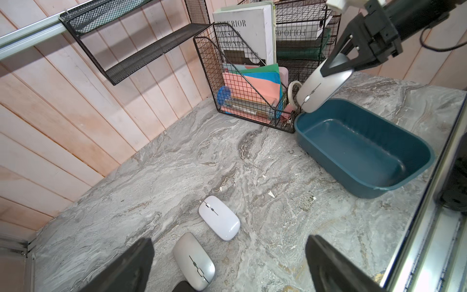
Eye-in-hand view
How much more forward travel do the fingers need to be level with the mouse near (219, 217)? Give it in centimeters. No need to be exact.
~20 centimeters.
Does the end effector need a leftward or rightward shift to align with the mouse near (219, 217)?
Left.
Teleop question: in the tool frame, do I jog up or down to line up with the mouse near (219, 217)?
Down.
